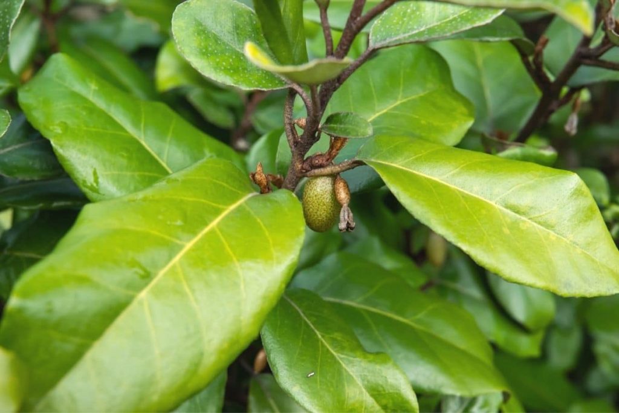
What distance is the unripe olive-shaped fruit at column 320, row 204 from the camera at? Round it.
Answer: 11 inches
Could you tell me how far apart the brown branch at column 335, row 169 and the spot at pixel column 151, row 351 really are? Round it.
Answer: 3 inches
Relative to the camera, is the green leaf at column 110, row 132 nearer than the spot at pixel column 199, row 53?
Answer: No
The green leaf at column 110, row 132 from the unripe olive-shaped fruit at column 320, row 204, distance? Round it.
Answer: 3 inches
